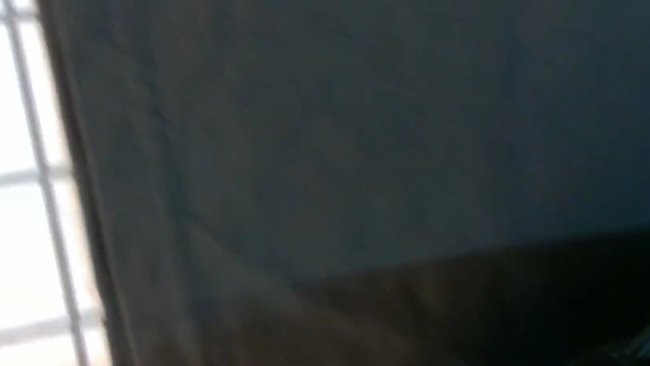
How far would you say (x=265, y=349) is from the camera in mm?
202

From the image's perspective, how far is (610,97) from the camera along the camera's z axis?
22.6cm

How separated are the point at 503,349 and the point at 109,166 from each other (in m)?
0.130

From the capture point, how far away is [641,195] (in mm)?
234

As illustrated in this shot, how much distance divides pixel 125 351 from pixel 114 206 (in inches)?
1.52

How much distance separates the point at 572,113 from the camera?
0.224 m

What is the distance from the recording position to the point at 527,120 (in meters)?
0.219

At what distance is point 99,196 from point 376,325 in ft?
0.279

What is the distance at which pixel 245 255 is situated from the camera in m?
0.198

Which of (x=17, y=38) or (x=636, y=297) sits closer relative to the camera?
(x=17, y=38)

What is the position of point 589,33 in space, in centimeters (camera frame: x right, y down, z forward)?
(8.2, -4.6, 22.3)

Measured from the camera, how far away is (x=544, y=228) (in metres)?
0.225

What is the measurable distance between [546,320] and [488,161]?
56 mm

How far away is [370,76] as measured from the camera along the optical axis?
0.204 metres

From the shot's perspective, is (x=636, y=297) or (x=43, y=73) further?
(x=636, y=297)

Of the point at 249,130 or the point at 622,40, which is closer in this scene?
the point at 249,130

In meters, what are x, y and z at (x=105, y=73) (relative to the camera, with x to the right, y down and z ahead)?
(-0.054, -0.027, 0.186)

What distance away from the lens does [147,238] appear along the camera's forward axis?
0.627 ft

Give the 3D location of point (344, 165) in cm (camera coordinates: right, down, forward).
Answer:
(0.6, -0.5, 20.4)

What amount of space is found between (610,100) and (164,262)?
145 millimetres

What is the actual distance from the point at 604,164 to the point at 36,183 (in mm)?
167
